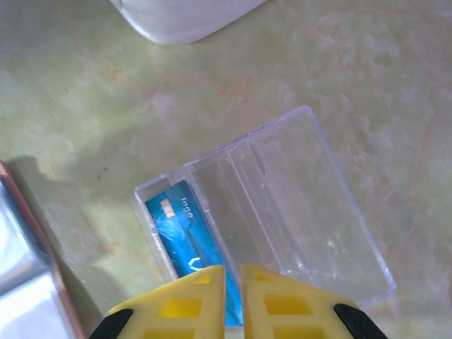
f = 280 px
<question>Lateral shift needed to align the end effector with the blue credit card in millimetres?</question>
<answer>Taken left-right from the claw, the blue credit card is located 26 mm to the left.</answer>
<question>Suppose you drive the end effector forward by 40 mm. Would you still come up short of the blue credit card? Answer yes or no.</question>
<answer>yes</answer>
